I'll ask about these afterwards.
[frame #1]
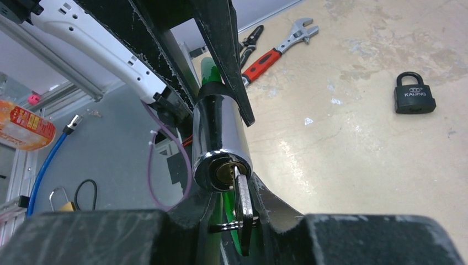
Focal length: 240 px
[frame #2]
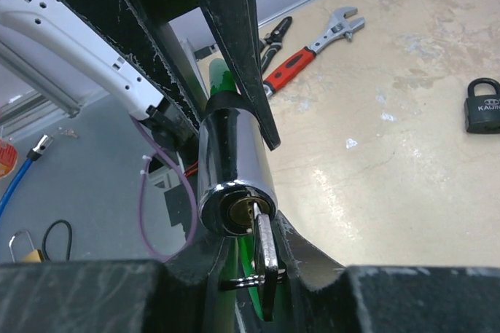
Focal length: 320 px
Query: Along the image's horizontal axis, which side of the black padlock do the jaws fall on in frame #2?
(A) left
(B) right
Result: A
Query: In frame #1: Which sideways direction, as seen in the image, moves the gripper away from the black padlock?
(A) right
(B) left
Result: B
